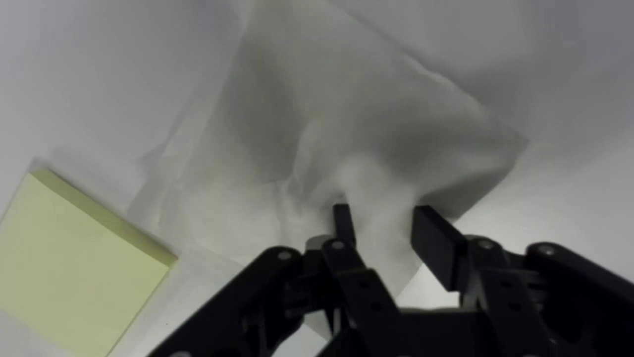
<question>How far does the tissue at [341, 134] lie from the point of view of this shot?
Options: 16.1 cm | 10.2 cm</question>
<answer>16.1 cm</answer>
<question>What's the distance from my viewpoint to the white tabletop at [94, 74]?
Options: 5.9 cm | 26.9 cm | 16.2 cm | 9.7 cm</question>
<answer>16.2 cm</answer>
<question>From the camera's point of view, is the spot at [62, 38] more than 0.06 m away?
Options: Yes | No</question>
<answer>Yes</answer>
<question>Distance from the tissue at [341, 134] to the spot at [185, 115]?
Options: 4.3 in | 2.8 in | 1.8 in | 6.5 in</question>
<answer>2.8 in</answer>
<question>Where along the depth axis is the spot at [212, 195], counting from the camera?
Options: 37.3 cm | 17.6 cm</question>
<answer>17.6 cm</answer>
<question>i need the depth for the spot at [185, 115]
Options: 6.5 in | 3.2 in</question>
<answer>6.5 in</answer>
